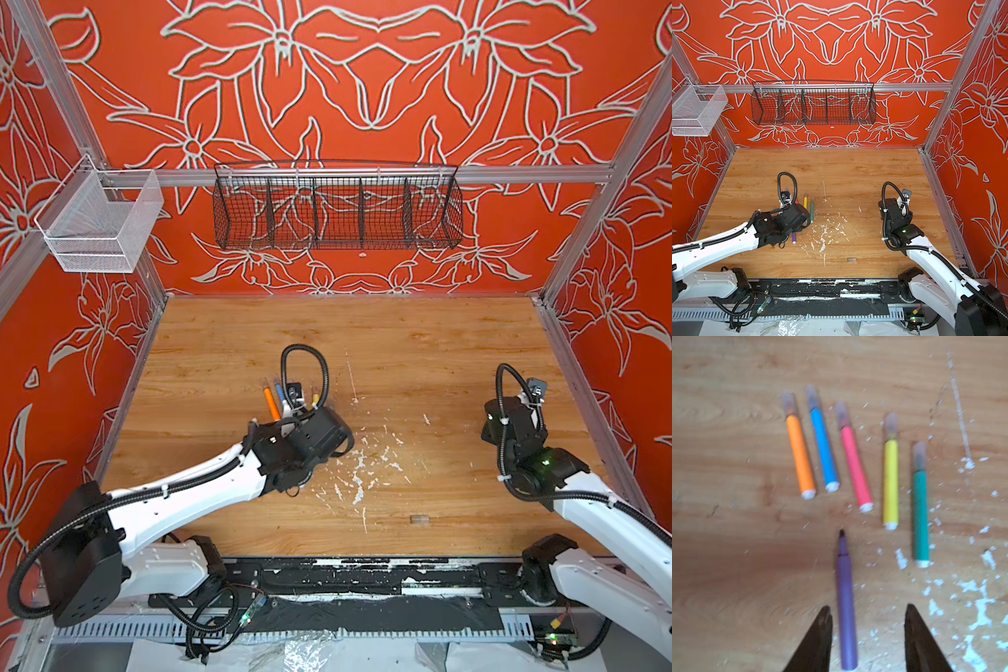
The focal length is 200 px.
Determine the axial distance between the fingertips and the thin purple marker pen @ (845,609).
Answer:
68 mm
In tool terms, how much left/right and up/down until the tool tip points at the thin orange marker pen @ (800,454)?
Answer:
70 mm left; 31 mm up
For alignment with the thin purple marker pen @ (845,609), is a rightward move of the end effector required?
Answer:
no
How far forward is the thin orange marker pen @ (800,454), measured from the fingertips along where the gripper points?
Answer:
168 mm
